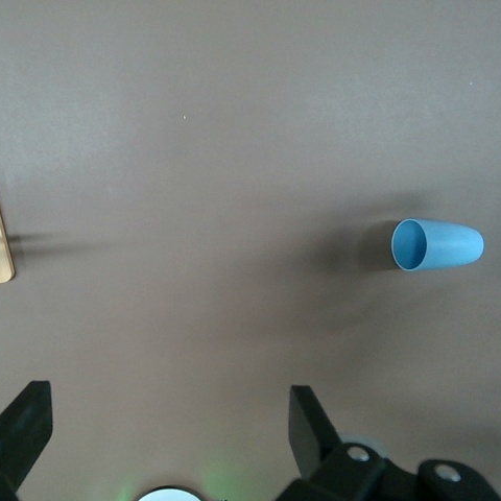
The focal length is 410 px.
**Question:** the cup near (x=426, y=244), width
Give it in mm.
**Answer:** It's about 71 millimeters across.

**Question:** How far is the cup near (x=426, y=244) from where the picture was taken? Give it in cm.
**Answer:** Depth: 58.9 centimeters.

